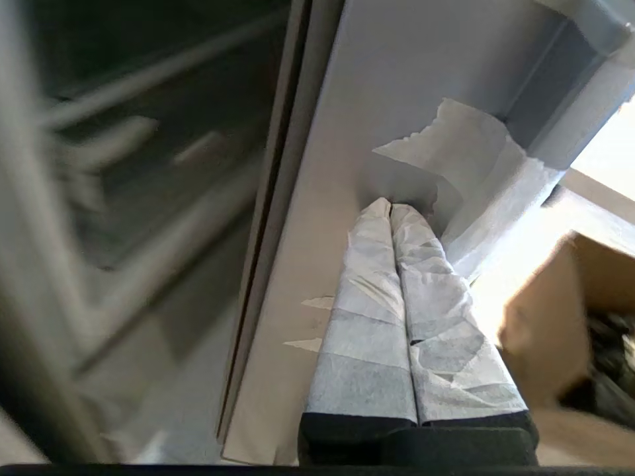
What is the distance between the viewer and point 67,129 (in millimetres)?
374

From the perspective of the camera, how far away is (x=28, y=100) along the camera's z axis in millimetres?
328

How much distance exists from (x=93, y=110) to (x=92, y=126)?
0.58 inches

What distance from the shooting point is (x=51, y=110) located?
0.351m

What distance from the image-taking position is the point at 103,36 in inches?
14.74

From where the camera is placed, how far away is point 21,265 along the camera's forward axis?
0.373 meters

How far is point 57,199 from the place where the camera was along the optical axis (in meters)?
0.388

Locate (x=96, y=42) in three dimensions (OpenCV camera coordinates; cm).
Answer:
(-18.1, -16.0, 37.1)

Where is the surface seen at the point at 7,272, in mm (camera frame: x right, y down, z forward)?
(-245, 28, 362)

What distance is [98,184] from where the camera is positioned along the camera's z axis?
1.414ft

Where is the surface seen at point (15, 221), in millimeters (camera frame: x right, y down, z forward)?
(-233, -13, 354)

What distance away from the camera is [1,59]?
297 millimetres

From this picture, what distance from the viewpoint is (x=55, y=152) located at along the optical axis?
36.9 cm
